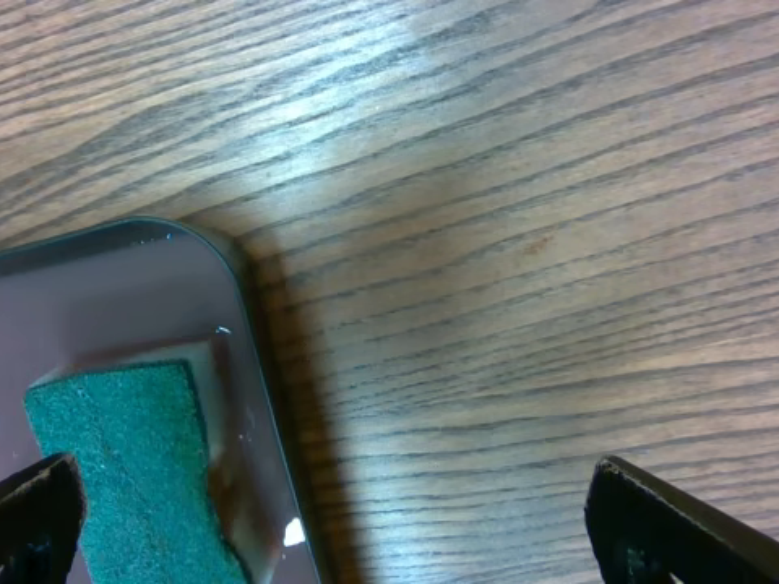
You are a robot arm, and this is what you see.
Determine whether the green sponge at pixel x=116, y=416 is within 20 centimetres of the end-effector fingertips.
yes
